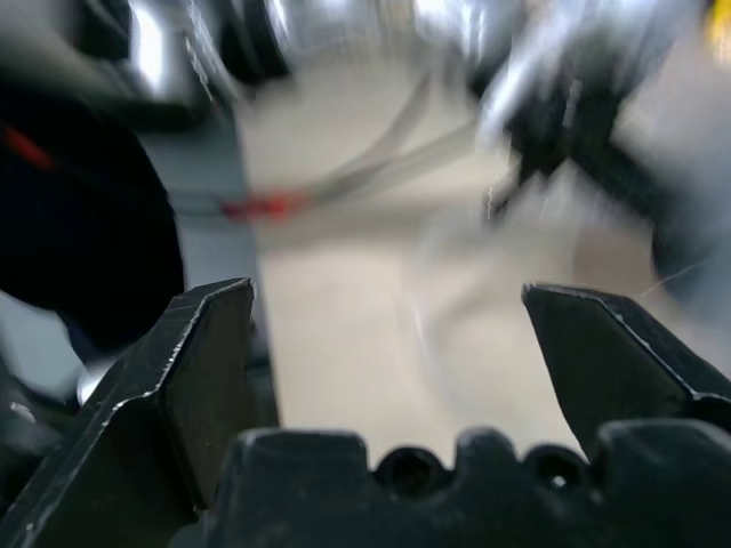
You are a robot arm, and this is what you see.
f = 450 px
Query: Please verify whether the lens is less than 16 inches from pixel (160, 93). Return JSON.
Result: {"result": true}
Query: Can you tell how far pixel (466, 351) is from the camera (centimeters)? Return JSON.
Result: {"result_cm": 26.3}
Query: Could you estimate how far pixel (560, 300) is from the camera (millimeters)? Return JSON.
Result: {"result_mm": 90}
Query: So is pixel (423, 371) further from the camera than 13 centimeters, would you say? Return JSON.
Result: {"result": true}
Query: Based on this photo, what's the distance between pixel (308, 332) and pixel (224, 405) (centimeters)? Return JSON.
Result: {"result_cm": 20.5}
